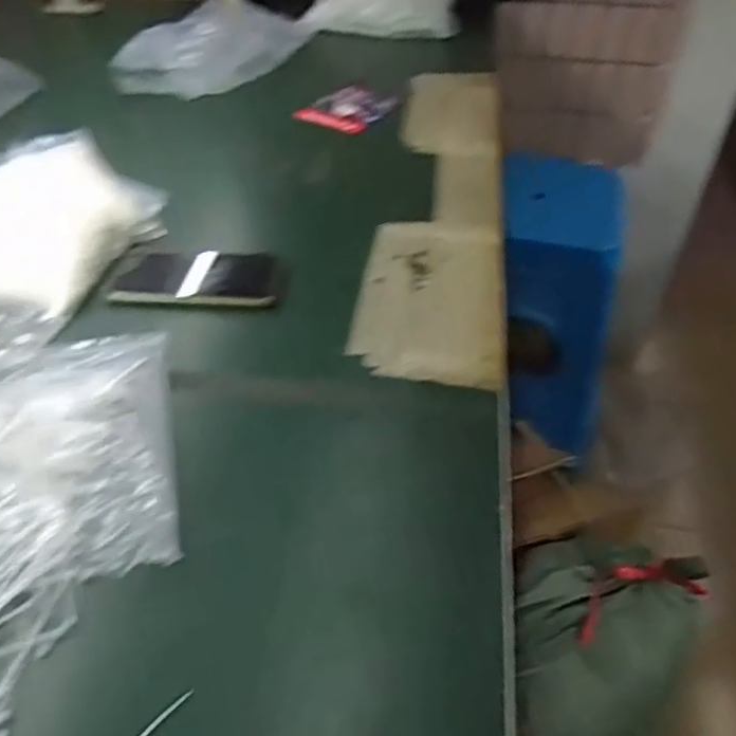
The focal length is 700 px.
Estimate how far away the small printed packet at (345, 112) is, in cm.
95.7
